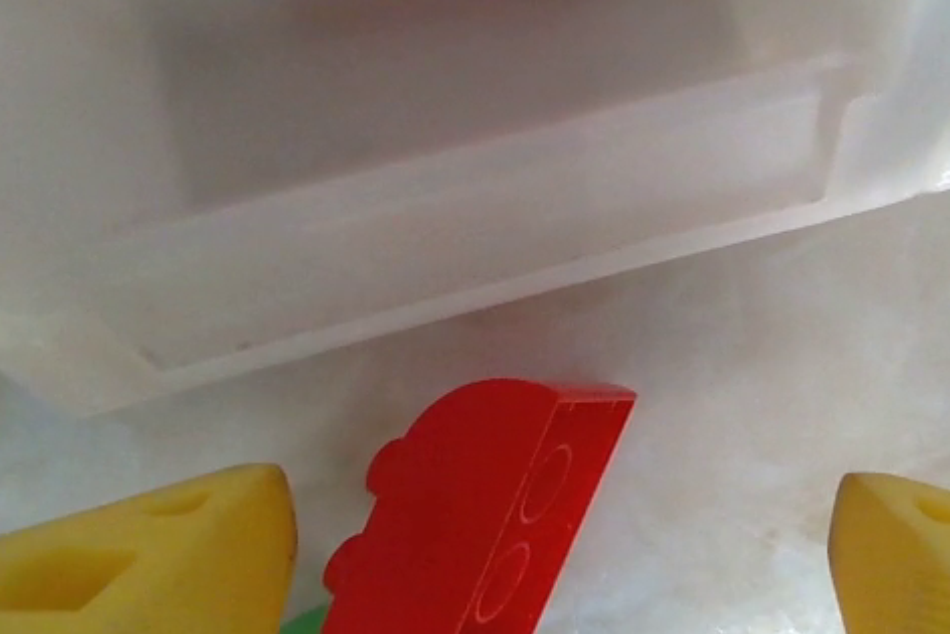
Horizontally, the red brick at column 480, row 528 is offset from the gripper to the left.
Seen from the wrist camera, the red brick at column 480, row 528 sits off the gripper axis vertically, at 0.01 meters down.
